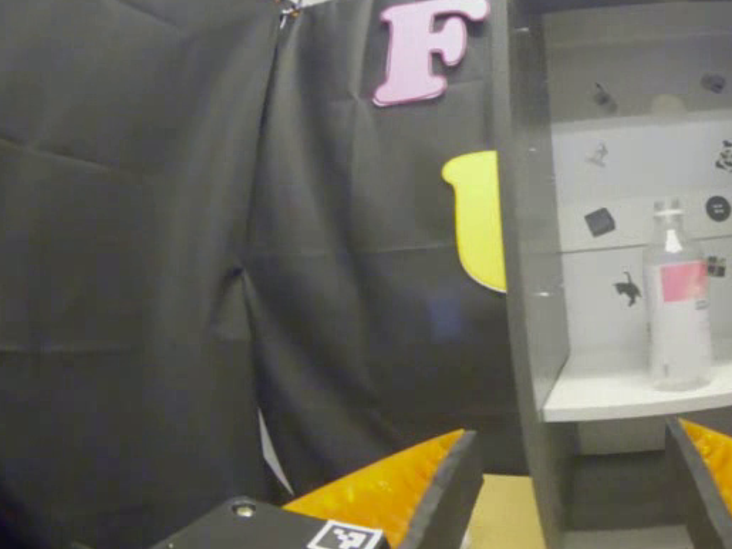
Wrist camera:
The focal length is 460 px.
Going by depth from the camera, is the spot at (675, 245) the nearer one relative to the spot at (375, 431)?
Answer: Yes
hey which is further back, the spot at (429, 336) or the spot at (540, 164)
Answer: The spot at (429, 336)
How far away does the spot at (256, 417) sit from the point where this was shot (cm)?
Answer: 105.0cm
